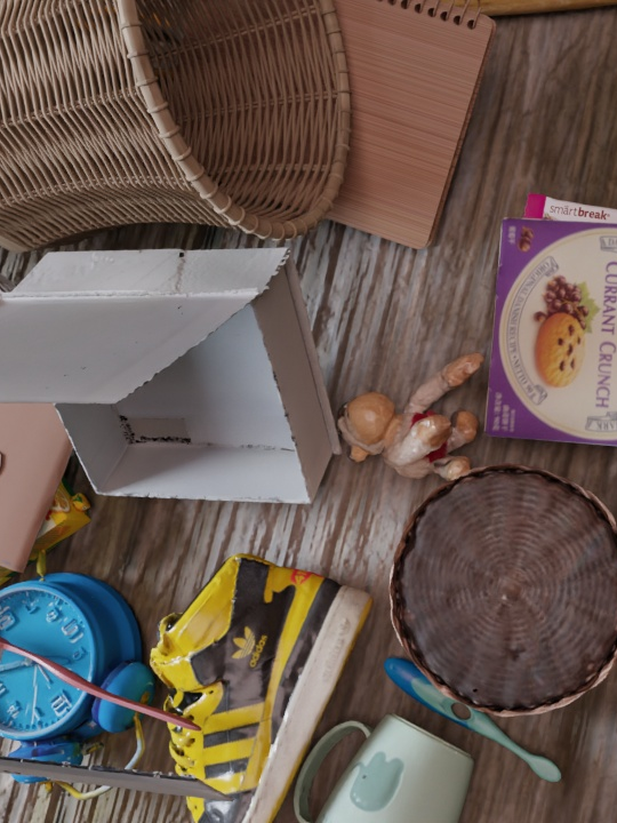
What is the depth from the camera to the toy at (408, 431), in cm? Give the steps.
Edges: (337, 419), (478, 419)
Real size parallel to the image plane ≈ 9.4 cm
Size in pixels = 478 - 337 = 141 px
Focal length ≈ 1050 px
Depth = focal length × real size / size in pixels = 1050 × 9.4 / 141 = 70.0 cm
